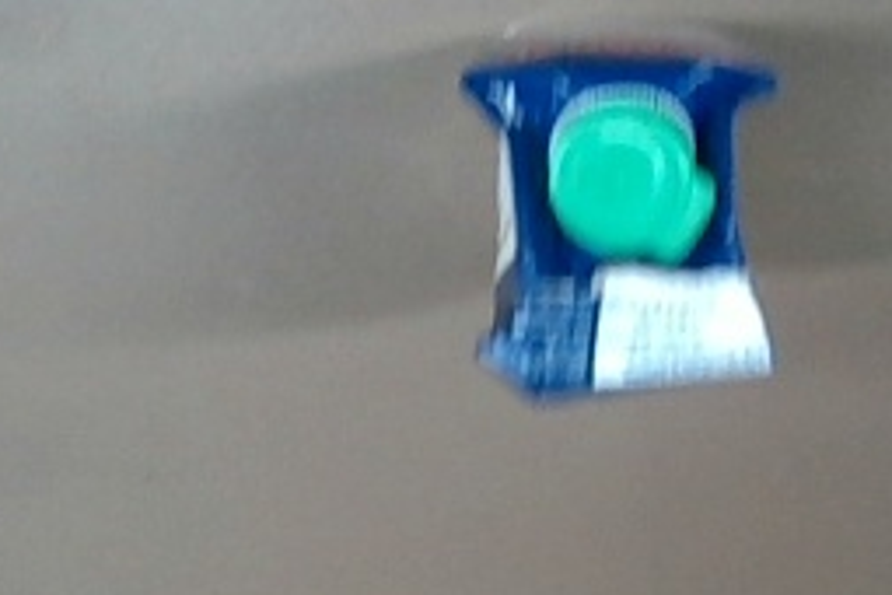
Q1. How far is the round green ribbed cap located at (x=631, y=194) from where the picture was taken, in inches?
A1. 11.1 in

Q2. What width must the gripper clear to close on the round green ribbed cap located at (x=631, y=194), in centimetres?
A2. 3.2 cm

